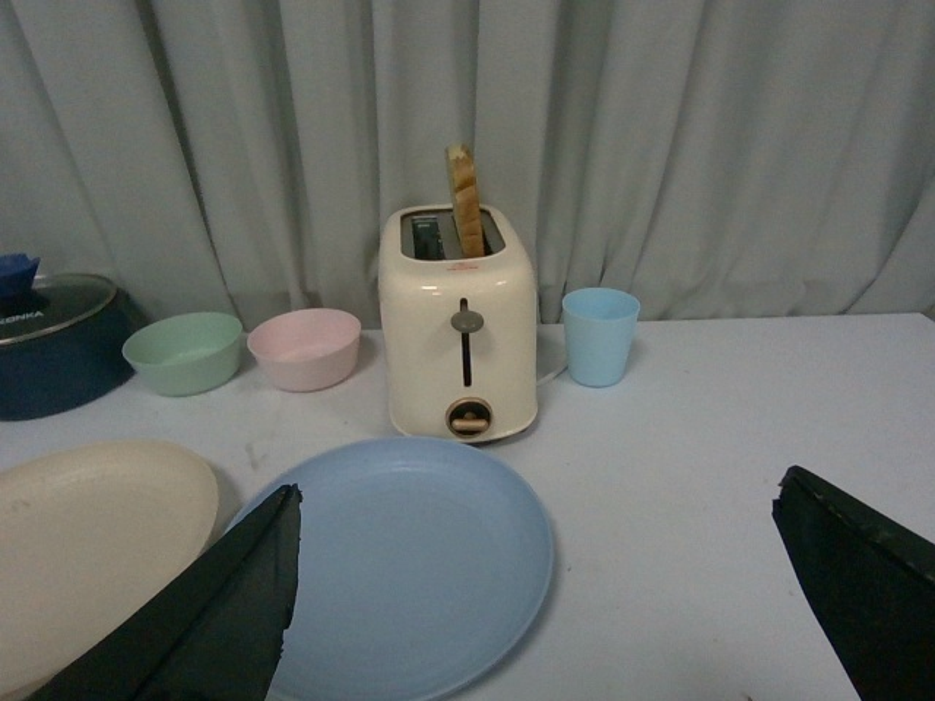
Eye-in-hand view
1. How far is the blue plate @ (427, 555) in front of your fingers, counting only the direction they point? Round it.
8 in.
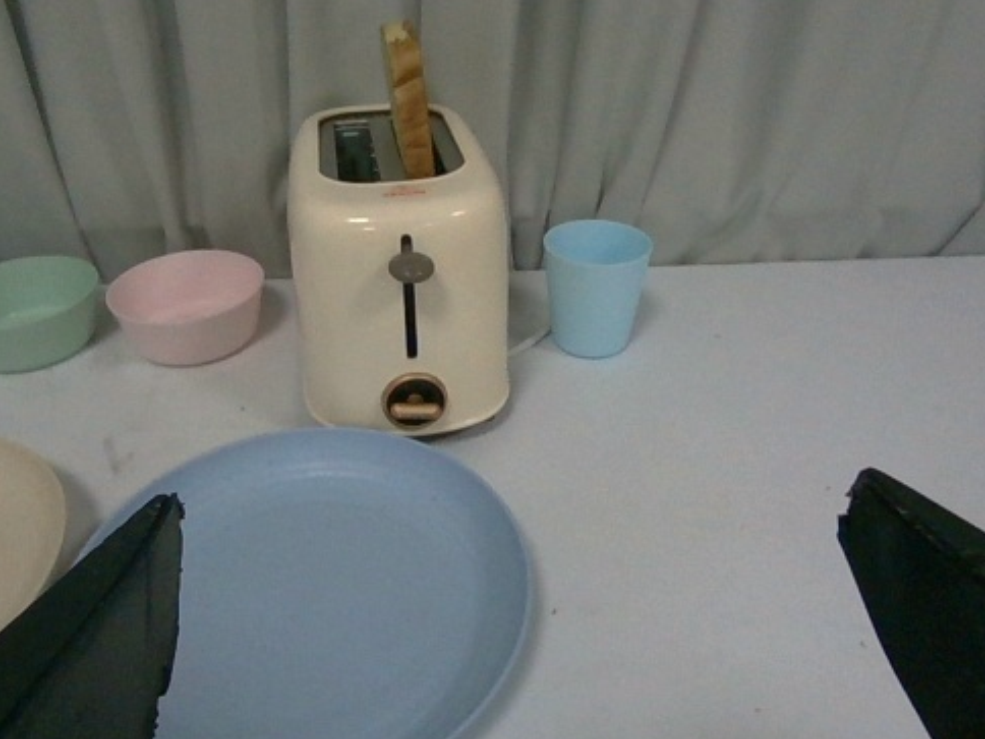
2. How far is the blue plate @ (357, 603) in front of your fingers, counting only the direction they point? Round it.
8 in.
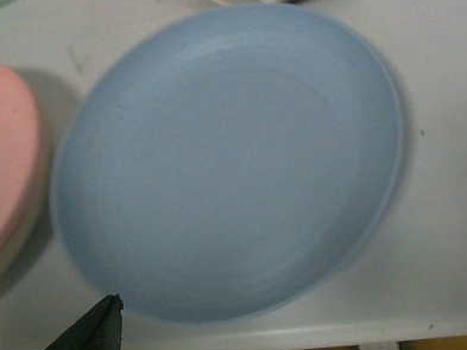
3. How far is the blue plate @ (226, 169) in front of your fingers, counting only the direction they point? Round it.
8 in.
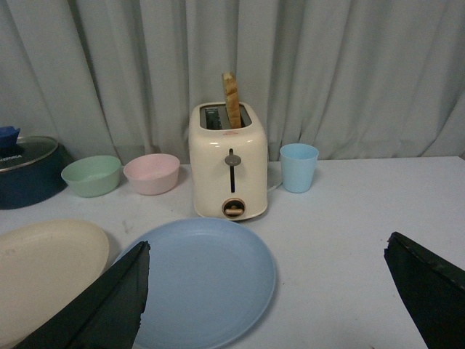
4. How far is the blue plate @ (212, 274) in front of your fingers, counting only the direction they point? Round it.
8 in.
